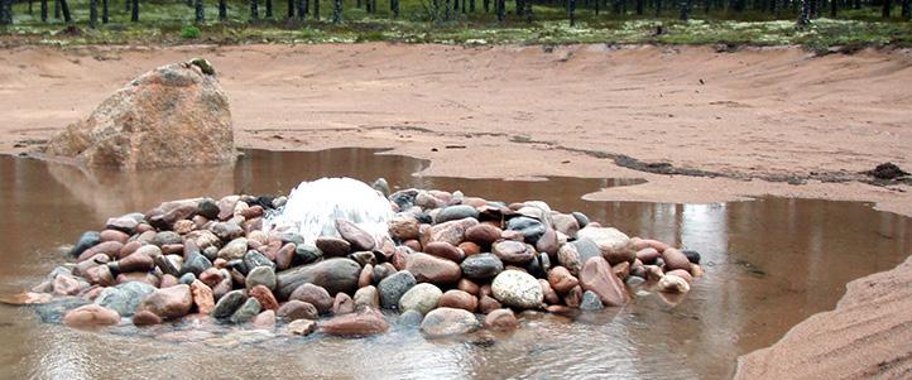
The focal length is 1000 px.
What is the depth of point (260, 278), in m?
5.566
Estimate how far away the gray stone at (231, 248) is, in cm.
602.7
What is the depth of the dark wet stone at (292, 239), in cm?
605.3
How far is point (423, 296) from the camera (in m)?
5.445
